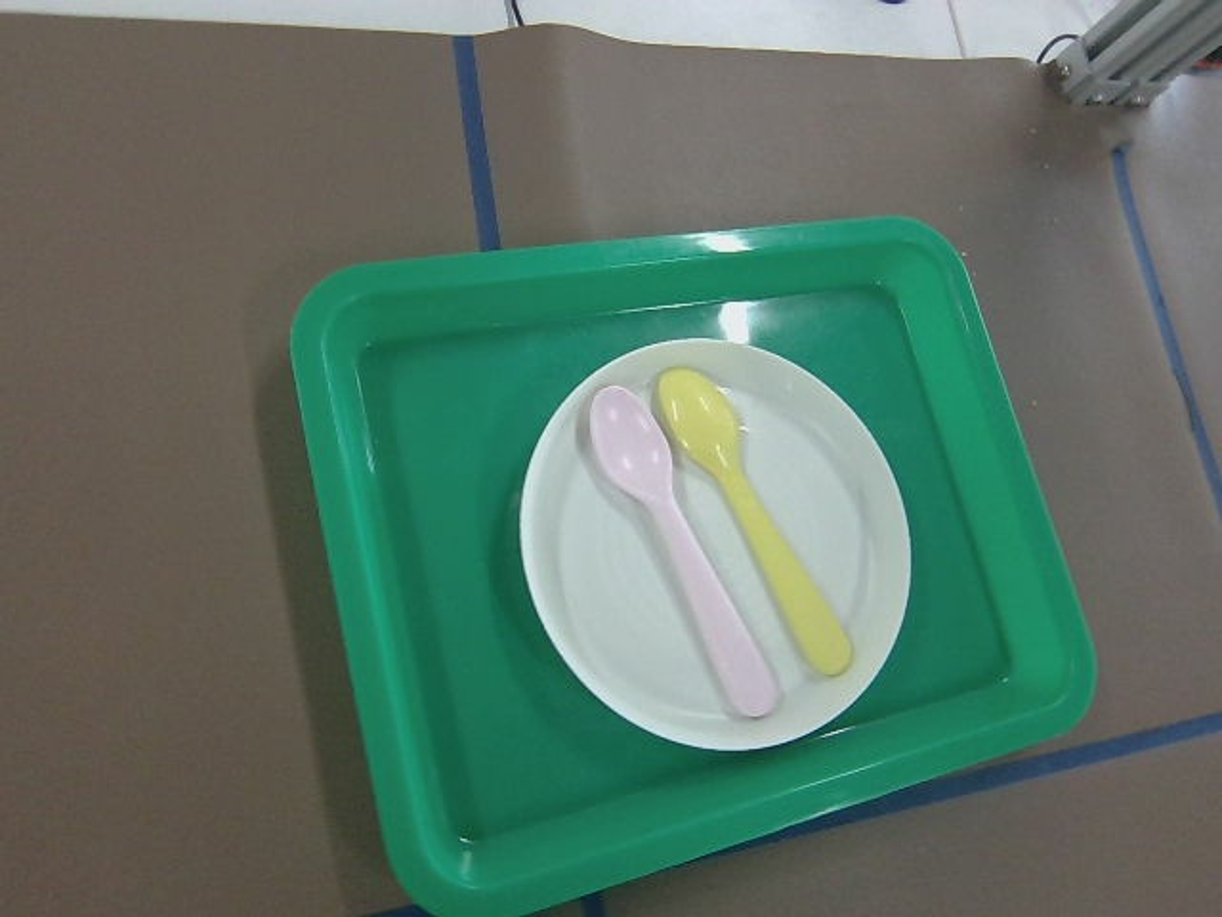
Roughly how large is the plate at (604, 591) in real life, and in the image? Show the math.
Physical size ≈ 17.5 cm
Edge pixels: (715, 341), (715, 747)
Apparent size = 747 - 341 = 406 px
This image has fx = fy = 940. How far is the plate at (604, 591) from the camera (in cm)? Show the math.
Depth = focal length × physical size / apparent size = 940 × 17.5 / 406 = 40.5 cm
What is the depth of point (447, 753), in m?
0.361
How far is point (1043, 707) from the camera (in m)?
0.412
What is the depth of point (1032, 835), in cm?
42.5
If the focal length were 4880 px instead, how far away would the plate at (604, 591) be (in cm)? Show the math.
Depth = focal length × physical size / apparent size = 4880 × 17.5 / 406 = 210.3 cm
